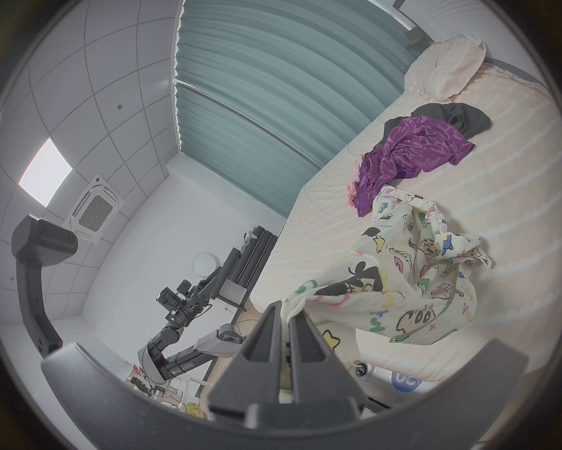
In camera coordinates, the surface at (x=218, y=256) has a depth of 2910 mm.
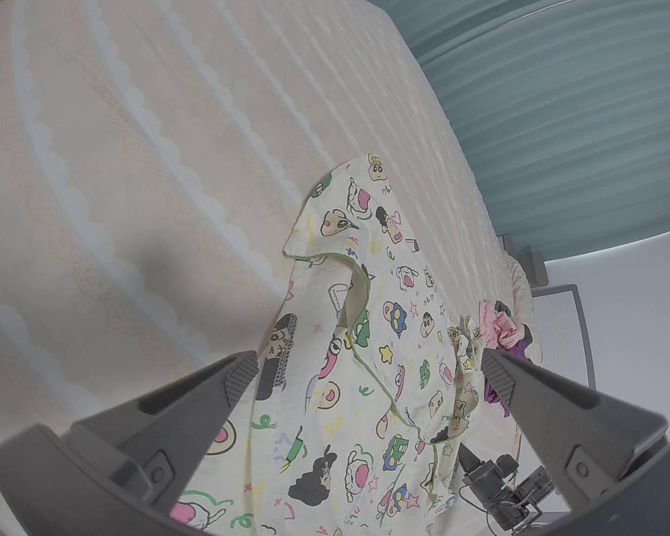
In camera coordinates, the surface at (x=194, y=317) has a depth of 155 mm.
